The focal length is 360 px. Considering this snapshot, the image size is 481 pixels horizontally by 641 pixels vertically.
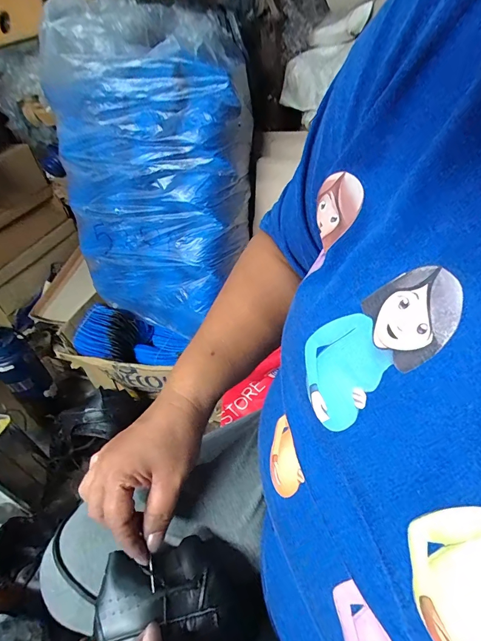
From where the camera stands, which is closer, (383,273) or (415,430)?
(415,430)

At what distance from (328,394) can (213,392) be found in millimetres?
146

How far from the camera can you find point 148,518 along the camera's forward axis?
27.7cm

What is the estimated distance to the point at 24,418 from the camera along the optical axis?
3.294 ft

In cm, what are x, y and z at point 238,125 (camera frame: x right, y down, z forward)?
(-0.3, -30.3, 58.6)

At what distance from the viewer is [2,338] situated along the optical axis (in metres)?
0.775

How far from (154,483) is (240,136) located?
0.542 metres

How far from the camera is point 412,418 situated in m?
0.148

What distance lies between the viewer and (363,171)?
20.2cm

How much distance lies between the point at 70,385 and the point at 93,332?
334 millimetres

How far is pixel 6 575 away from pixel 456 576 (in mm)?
642

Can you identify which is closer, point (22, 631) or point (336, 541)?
point (336, 541)

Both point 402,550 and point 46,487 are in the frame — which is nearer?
point 402,550

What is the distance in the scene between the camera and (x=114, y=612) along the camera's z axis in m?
0.259

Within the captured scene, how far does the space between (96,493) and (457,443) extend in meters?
0.264

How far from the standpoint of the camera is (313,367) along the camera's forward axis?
192 millimetres

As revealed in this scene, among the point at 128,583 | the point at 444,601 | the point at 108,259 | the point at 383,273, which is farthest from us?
the point at 108,259

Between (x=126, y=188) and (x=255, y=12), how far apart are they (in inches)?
13.29

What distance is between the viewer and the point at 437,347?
150 mm

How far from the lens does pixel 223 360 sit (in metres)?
0.314

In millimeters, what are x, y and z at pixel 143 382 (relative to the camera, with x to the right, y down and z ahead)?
(-214, 140, 798)

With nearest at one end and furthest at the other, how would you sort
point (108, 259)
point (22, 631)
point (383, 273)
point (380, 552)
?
point (380, 552)
point (383, 273)
point (22, 631)
point (108, 259)

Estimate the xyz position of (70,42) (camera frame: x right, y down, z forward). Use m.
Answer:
(-0.240, -0.393, 0.543)
